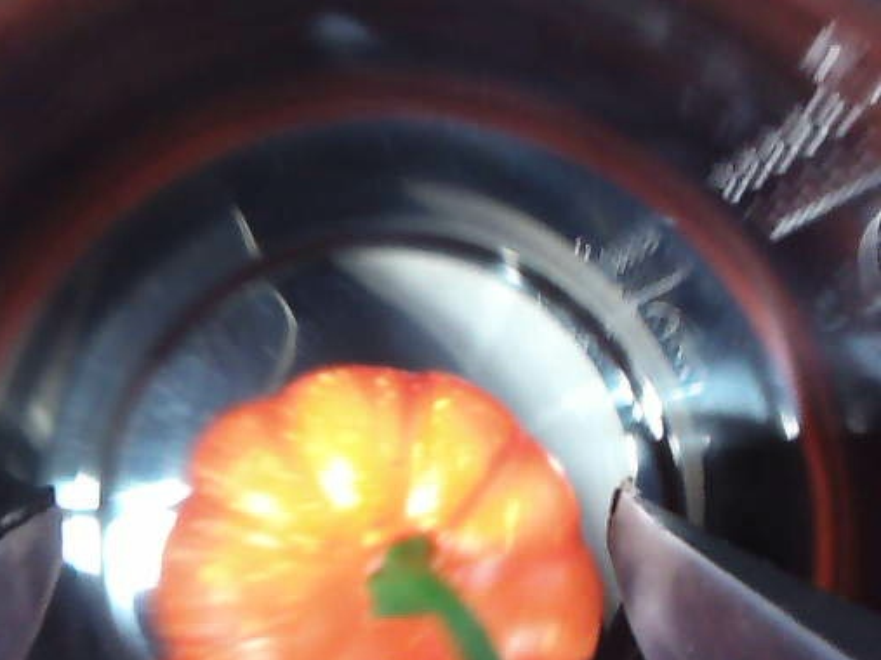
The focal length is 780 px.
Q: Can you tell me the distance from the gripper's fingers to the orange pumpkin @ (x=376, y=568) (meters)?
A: 0.022 m
